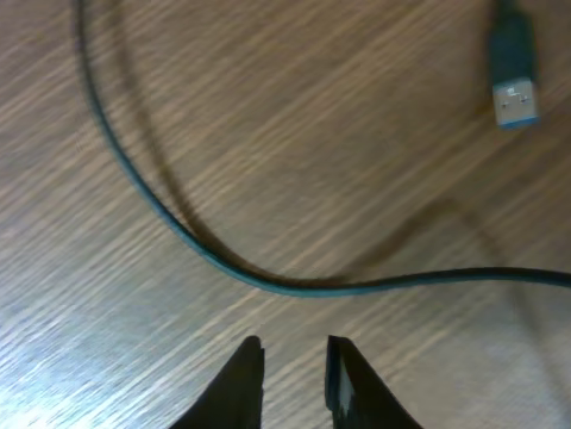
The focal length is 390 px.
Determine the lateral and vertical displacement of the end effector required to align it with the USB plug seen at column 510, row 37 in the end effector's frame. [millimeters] Go 76 mm right and 72 mm up.
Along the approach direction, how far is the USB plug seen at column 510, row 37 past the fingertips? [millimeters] About 82 mm.
